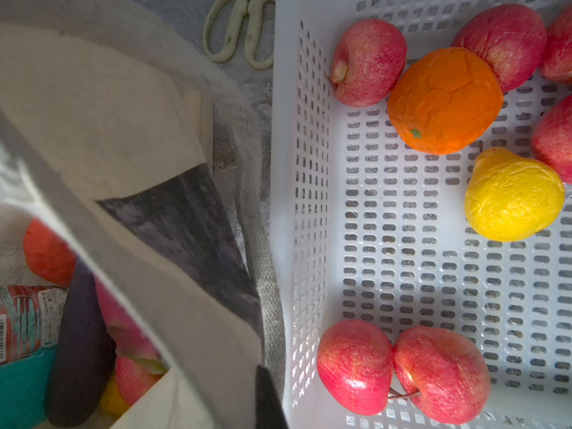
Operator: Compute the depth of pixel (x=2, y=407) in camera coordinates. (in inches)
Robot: 8.1
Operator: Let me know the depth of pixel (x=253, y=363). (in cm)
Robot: 9.0
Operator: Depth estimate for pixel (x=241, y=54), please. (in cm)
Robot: 30.2
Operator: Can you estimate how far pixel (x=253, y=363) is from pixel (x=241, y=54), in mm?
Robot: 288
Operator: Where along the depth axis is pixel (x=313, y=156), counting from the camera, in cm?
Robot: 23.6
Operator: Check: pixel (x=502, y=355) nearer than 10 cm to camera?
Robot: no
